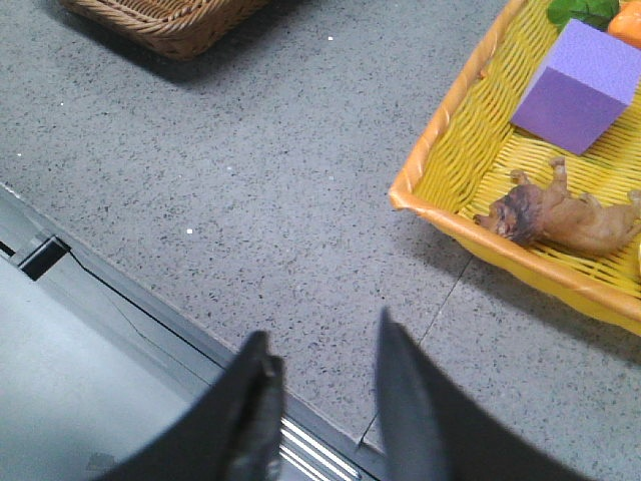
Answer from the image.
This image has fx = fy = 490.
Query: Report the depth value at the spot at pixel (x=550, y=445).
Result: 27.6 centimetres
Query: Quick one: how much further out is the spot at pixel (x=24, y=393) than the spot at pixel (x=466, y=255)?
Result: 76.4 centimetres
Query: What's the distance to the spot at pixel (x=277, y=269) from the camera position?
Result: 33.8 centimetres
